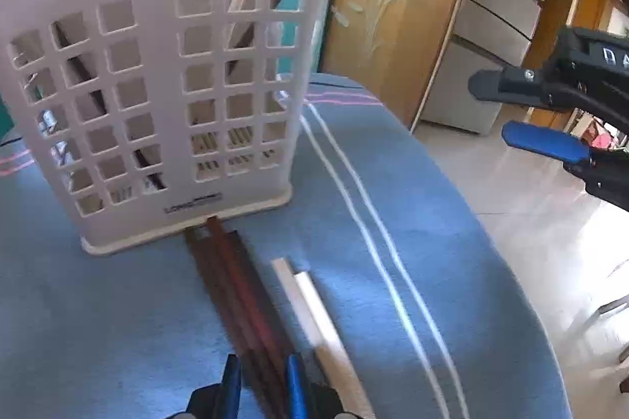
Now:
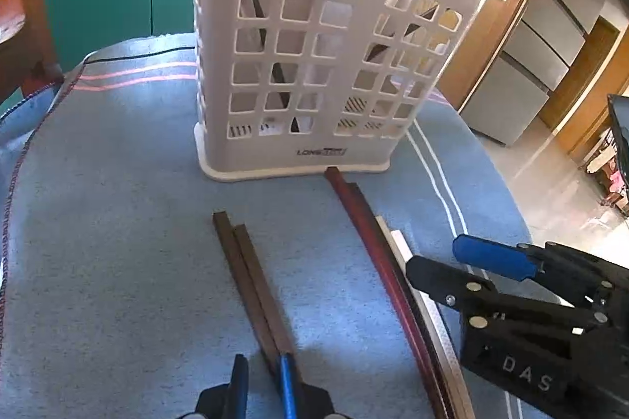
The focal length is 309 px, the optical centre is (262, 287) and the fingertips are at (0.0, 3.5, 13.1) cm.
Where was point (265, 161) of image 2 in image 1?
[136, 227]
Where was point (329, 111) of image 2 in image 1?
[176, 160]
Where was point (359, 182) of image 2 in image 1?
[243, 228]
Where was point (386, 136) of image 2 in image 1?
[268, 166]
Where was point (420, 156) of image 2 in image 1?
[333, 174]
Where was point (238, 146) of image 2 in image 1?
[99, 220]
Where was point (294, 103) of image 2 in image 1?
[131, 165]
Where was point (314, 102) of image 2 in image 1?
[159, 155]
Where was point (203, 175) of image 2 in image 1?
[82, 253]
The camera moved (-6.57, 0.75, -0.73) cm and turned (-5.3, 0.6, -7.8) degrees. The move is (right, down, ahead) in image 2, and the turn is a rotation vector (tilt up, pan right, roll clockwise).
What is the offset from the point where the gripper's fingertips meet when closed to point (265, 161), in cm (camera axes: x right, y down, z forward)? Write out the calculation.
Same point in image 1: (136, 227)
Lens distortion: too large to triangulate
Depth by eye ≈ 14.2 cm
Right of the camera ≈ 0.1 cm
Down from the camera ≈ -6.1 cm
From the fingertips = (right, down, depth) − fingertips = (0.1, -6.1, 14.2) − (0.0, 3.5, 13.1) = (0.1, -9.6, 1.1) cm
If I closed now, would that point be between the fingertips? no
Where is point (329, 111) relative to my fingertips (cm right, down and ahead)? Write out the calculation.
Same point in image 1: (176, 160)
Lens distortion: too large to triangulate
Depth by eye ≈ 12.2 cm
Right of the camera ≈ 3.1 cm
Down from the camera ≈ -8.0 cm
From the fingertips = (right, down, depth) − fingertips = (3.1, -8.0, 12.2) − (0.0, 3.5, 13.1) = (3.1, -11.5, -0.9) cm
If I closed now, would that point be between the fingertips? no
